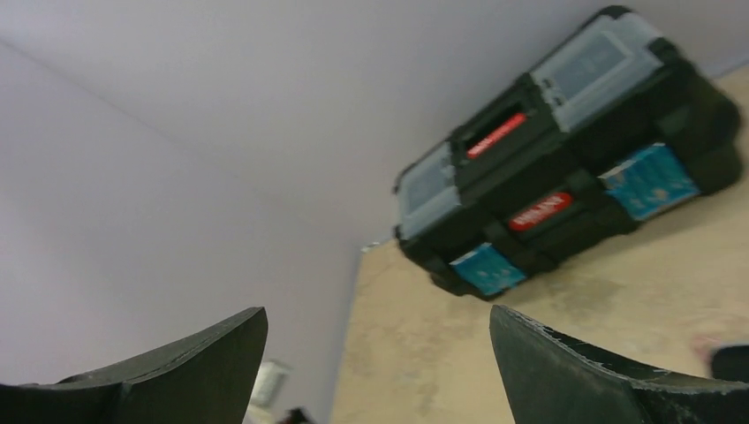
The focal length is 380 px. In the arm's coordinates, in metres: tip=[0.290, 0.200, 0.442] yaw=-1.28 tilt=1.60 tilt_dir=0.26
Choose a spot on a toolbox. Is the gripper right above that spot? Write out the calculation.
Toolbox: pixel (599, 143)
Where the gripper would land: below the picture
Offset right in the picture ~ 0.097 m
Offset up in the picture ~ 0.273 m
Picture right, in the arm's axes = (cos(yaw), sin(yaw)) = (cos(-1.28), sin(-1.28)) = (0.287, -0.958)
Picture up, in the arm's axes = (-sin(yaw), cos(yaw)) = (0.958, 0.287)
Move = offset right * picture right + offset up * picture up = 0.097 * (0.287, -0.958) + 0.273 * (0.958, 0.287) = (0.289, -0.015) m
Target = tip + move = (0.290, 0.200) + (0.289, -0.015) = (0.579, 0.185) m
Length of the move = sqrt(0.289**2 + (-0.015)**2) = 0.289 m
Lined up (within 0.02 m)? 0.289 >= 0.02, so no
